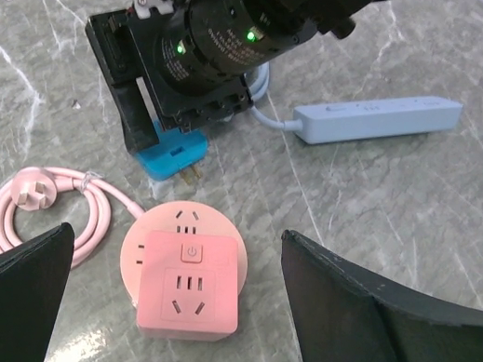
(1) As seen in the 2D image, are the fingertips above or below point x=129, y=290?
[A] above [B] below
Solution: [A] above
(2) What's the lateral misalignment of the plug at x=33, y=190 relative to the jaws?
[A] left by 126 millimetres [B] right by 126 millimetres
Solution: [A] left by 126 millimetres
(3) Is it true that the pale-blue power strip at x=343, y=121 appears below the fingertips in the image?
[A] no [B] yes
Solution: [A] no
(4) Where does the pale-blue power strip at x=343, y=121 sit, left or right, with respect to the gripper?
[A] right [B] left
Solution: [A] right
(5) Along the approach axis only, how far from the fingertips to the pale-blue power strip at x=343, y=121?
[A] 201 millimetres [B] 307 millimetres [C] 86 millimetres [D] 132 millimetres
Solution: [A] 201 millimetres
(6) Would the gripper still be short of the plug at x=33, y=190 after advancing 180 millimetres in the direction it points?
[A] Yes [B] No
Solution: [B] No
